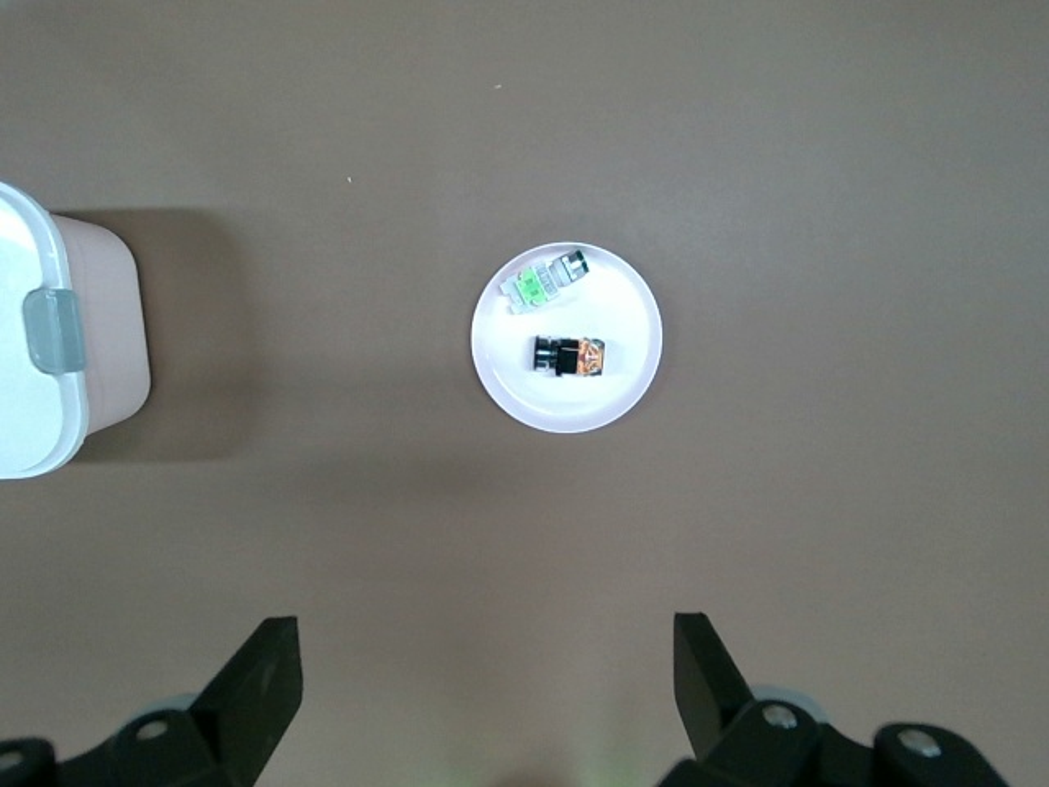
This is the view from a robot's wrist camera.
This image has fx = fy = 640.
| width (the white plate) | 18.4 centimetres |
